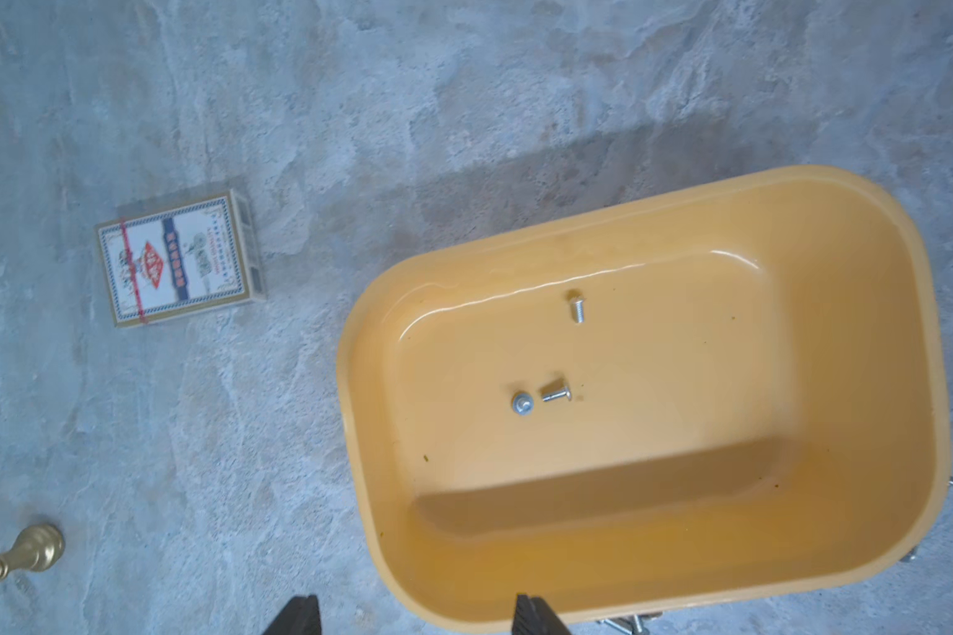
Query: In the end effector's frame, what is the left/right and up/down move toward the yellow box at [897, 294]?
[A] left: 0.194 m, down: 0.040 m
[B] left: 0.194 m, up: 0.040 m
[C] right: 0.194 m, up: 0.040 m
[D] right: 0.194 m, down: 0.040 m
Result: C
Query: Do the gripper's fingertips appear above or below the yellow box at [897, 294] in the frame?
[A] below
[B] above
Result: A
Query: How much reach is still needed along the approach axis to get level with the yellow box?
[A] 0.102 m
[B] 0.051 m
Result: A
